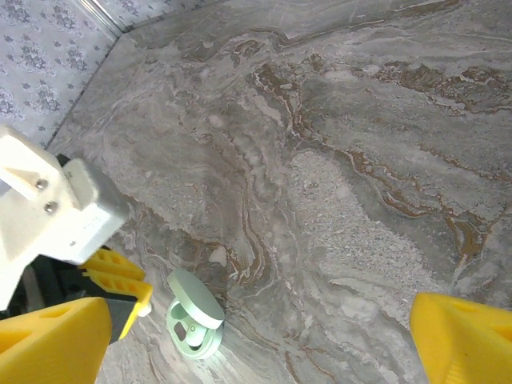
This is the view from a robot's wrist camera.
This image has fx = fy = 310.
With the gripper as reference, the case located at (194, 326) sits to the left.
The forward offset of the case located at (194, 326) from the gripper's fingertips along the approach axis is 106 mm.
